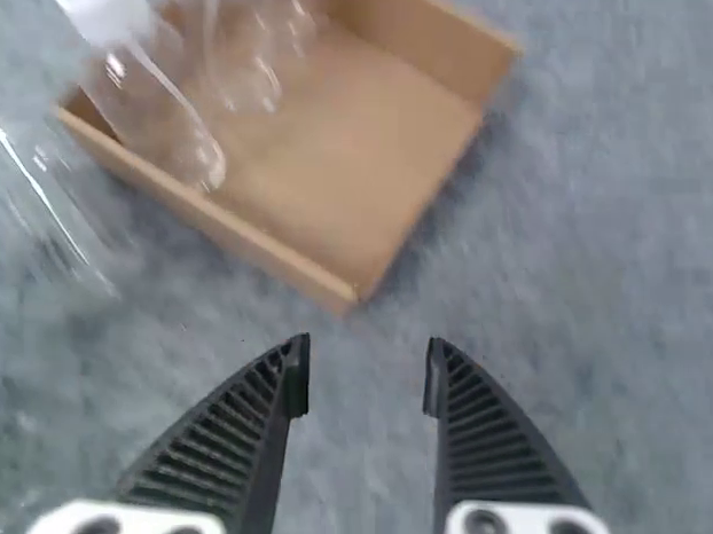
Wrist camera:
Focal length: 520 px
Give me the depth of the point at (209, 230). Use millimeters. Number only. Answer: 246
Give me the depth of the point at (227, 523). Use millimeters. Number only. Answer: 79
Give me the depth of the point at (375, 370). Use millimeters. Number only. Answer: 253
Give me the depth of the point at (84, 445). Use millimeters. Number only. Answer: 229
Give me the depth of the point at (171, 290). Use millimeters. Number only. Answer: 255
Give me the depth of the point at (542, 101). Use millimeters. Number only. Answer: 311
